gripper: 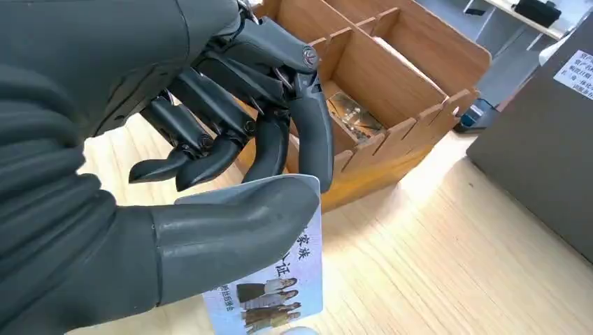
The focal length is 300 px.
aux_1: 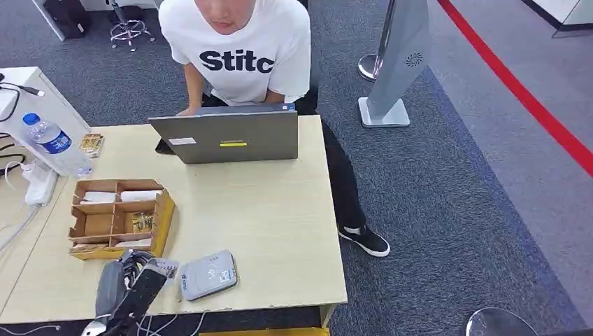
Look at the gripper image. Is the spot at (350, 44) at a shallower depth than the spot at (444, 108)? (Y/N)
N
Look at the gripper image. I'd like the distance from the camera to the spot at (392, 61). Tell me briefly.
Roughly 23.8 centimetres from the viewpoint.
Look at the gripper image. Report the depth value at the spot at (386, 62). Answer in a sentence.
The depth is 24.3 centimetres.
